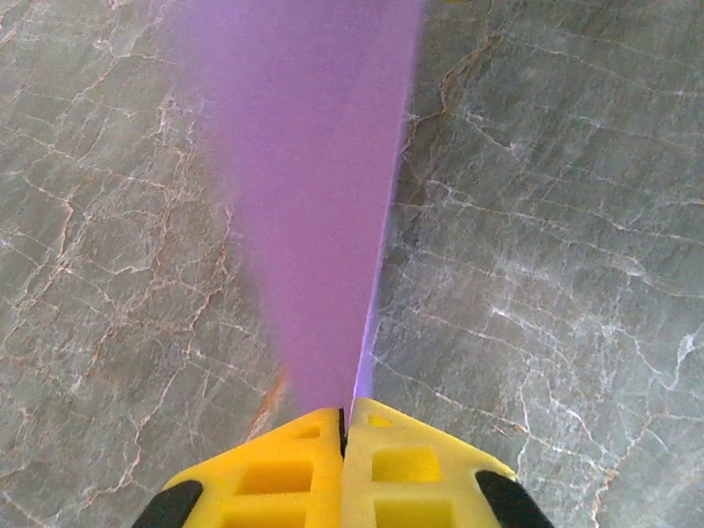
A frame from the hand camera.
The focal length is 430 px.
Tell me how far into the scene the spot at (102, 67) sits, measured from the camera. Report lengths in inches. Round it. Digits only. 6
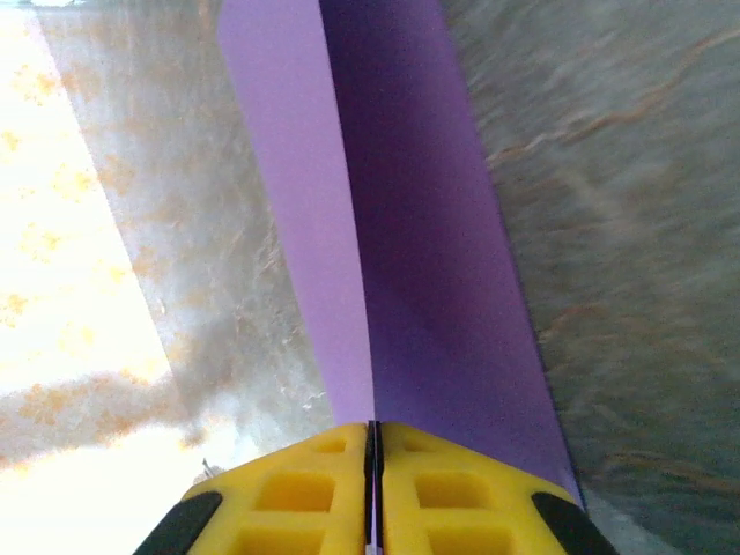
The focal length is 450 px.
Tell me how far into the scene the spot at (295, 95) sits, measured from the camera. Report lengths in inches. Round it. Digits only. 5
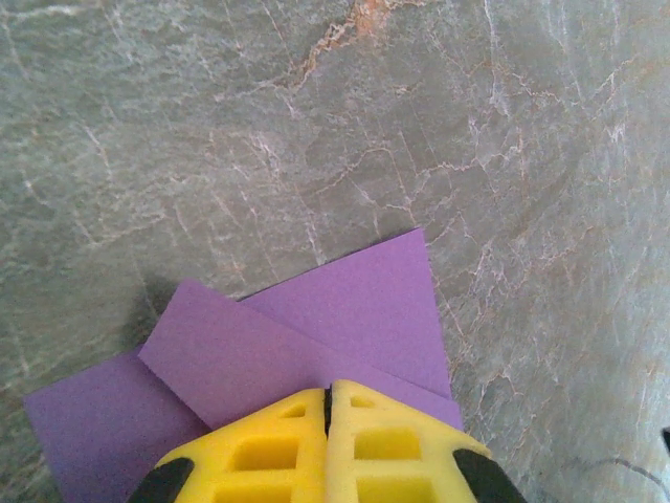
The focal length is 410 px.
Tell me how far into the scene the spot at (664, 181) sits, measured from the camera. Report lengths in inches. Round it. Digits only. 12
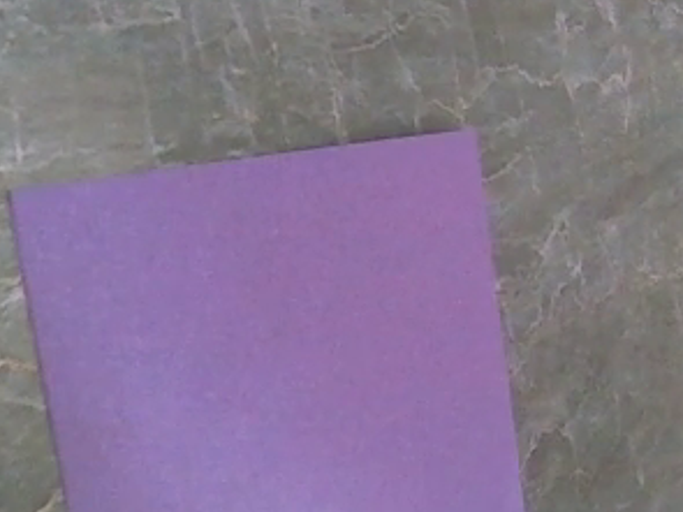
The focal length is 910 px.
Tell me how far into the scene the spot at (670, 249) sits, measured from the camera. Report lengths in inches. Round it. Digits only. 10
